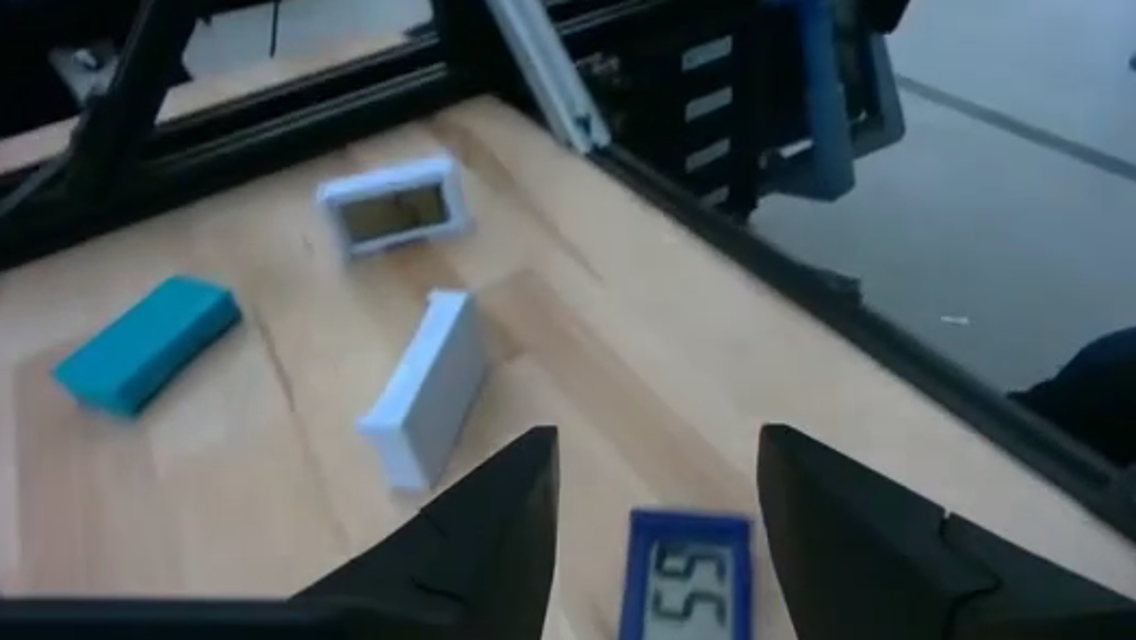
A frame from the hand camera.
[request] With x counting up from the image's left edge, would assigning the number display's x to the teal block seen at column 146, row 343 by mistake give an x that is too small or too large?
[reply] too large
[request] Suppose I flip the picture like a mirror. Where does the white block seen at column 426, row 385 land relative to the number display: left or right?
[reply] right
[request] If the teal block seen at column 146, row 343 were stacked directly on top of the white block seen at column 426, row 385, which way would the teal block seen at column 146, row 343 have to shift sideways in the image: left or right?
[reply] right
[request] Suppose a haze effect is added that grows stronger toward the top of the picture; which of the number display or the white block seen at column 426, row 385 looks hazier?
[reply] the white block
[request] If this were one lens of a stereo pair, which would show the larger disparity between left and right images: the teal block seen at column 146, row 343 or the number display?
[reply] the number display
